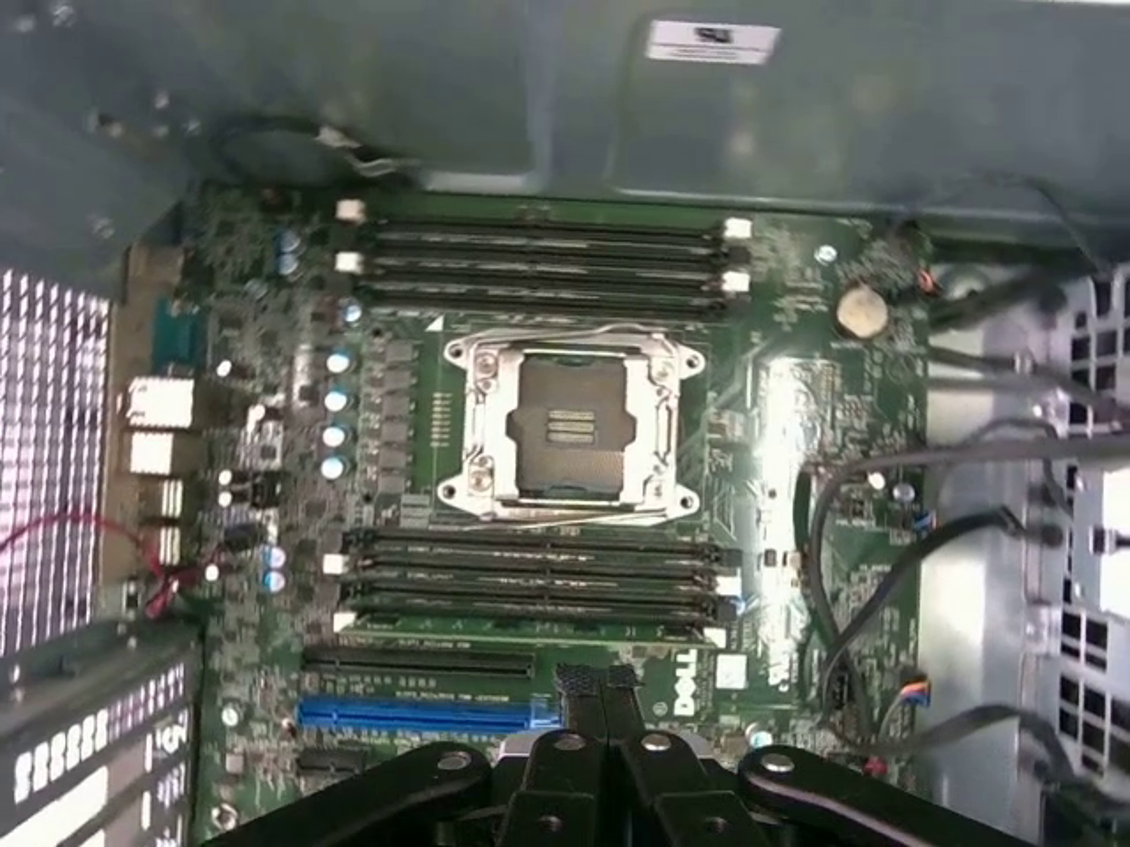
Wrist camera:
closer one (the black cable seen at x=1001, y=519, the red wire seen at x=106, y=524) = the red wire
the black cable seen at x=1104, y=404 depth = 275 mm
